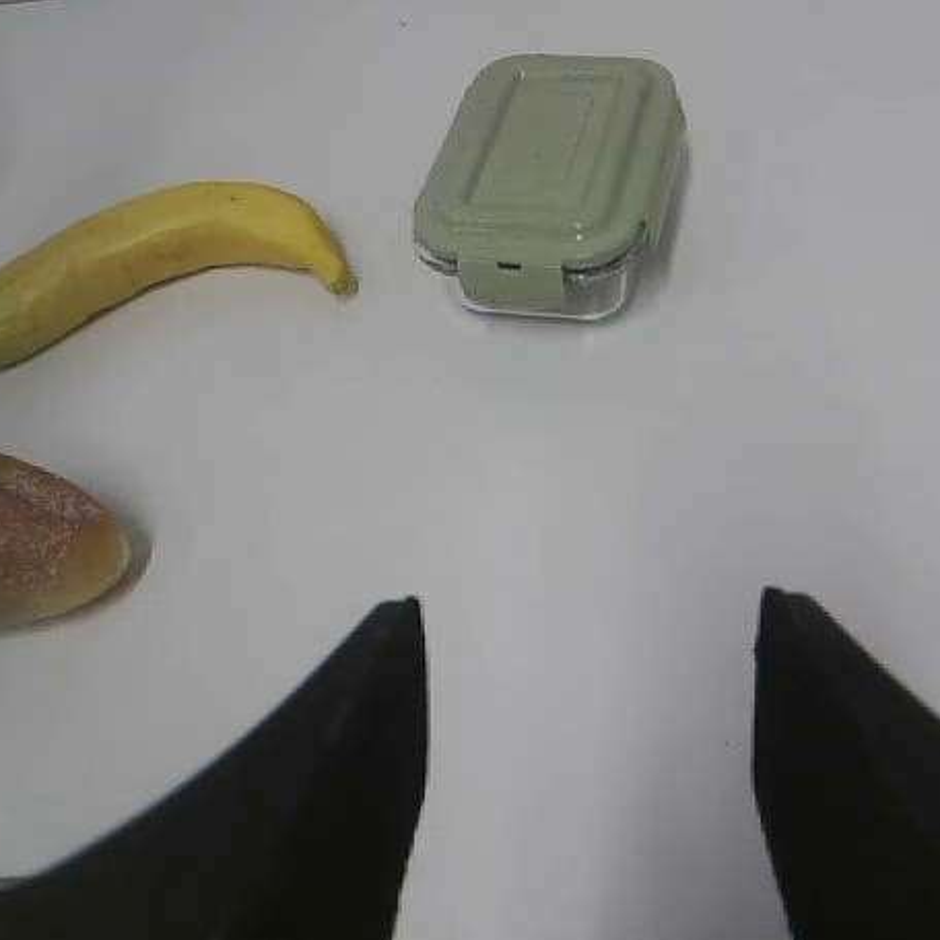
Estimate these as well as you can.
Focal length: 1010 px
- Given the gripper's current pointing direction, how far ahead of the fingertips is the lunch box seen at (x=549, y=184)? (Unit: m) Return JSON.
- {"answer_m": 0.348}
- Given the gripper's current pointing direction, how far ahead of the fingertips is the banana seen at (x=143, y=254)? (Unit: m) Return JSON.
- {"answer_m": 0.389}
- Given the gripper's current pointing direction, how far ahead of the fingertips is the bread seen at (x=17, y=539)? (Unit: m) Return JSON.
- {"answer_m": 0.226}
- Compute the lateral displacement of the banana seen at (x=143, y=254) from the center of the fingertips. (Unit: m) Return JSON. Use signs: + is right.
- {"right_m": -0.206}
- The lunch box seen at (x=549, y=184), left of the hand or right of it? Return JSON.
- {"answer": "left"}
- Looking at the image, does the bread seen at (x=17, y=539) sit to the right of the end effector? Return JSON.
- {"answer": false}
